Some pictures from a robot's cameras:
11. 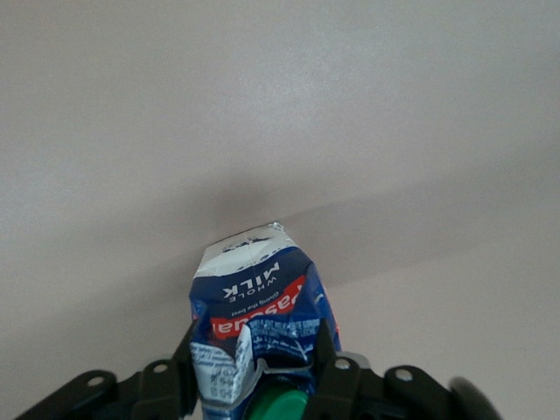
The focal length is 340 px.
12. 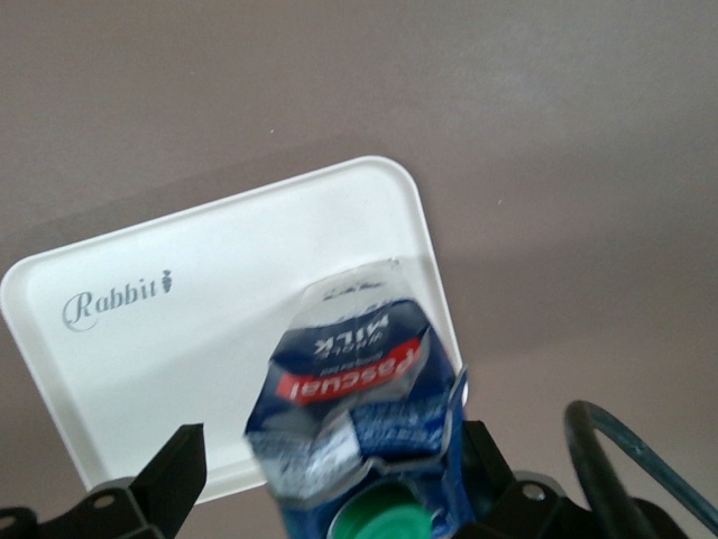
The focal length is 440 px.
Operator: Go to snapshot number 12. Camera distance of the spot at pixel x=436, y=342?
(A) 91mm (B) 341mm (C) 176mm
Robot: (C) 176mm
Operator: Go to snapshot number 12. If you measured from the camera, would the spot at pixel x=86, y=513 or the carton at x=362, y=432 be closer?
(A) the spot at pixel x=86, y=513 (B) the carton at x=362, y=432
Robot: (A) the spot at pixel x=86, y=513
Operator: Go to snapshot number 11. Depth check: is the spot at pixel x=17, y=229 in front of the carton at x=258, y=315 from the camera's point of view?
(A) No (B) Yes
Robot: (A) No
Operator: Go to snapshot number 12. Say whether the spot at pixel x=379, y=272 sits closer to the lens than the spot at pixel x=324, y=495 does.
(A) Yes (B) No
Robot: (B) No
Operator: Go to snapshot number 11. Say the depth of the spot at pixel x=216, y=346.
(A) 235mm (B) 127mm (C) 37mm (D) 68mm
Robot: (B) 127mm
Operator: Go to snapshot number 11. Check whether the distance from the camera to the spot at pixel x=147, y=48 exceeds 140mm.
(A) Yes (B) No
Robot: (A) Yes
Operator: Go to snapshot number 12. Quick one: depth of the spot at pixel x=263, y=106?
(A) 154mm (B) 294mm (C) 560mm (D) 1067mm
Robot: (B) 294mm
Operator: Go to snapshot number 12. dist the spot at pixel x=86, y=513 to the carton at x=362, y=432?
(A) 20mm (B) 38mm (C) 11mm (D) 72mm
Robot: (D) 72mm
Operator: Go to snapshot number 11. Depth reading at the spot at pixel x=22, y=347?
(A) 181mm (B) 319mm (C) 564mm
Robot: (B) 319mm
